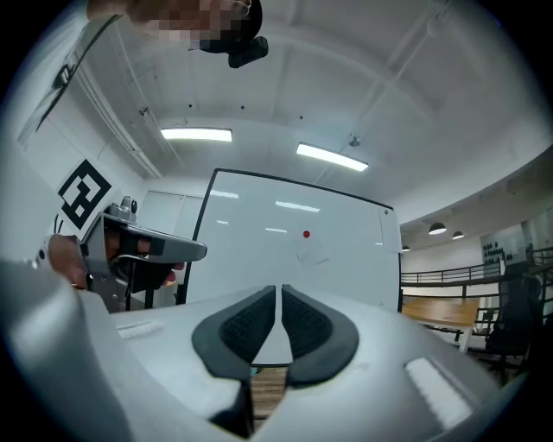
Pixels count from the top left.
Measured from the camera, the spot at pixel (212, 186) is 56.5 centimetres away.
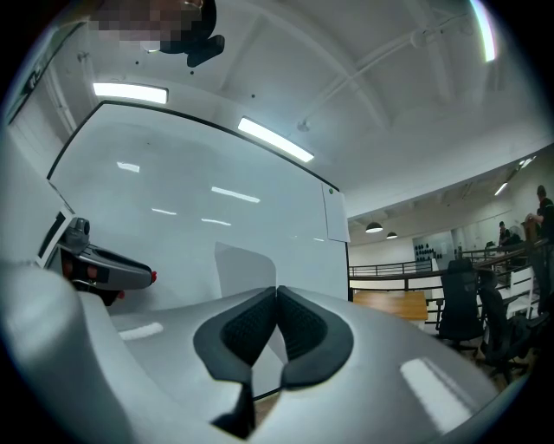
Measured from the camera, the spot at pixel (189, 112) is 152.1 centimetres away.
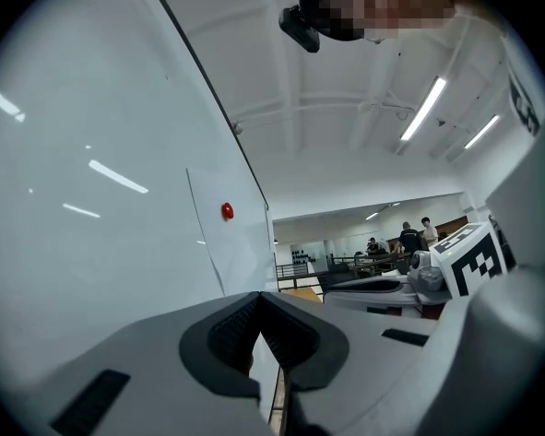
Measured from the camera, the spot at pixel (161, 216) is 9.5 centimetres away.
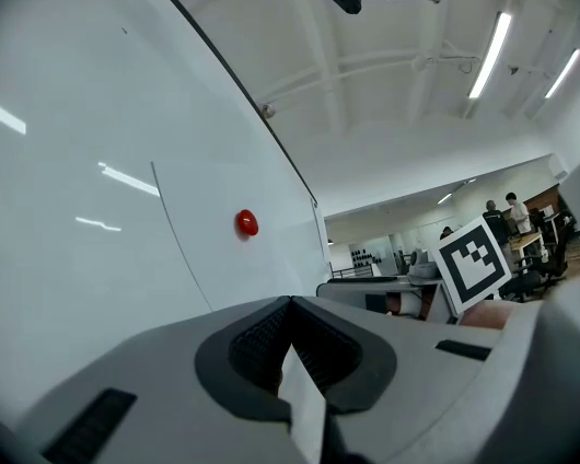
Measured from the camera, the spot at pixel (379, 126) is 263.6 centimetres away.
